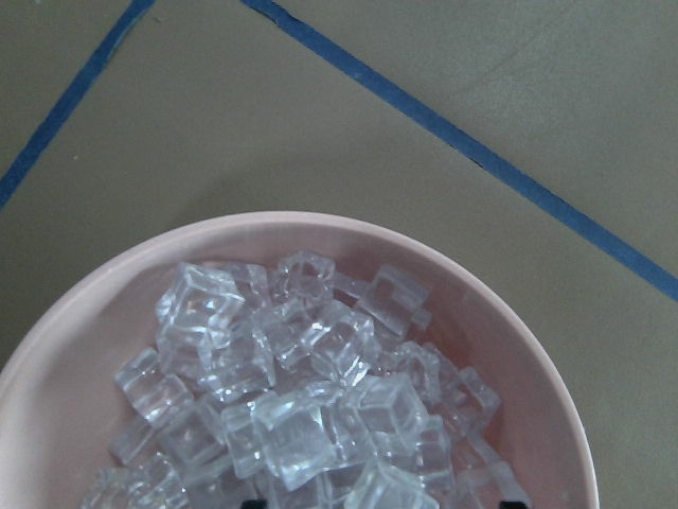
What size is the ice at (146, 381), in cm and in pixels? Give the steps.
True span ≈ 3.0 cm
Opposite edges: (130, 362), (174, 414)
Apparent span = √((174 − 130)² + (414 − 362)²) = 68 px
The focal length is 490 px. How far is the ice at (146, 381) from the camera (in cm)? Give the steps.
Distance = focal length × true span ÷ apparent span = 490 × 3.0 ÷ 68 = 21.6 cm
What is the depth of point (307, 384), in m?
0.187
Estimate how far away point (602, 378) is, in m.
0.255
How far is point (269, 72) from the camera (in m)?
0.257
